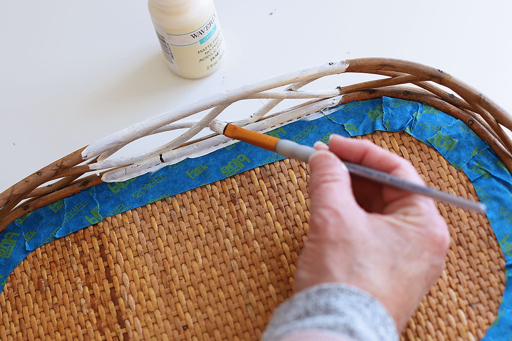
From the image, the width of the bottle label @ (193, 49) is estimated at 1.5 inches.
The distance between the lens and the paintbrush @ (354, 169) is 12.8 inches.
The distance between the lens and the bottle label @ (193, 49) is 17.1 inches.
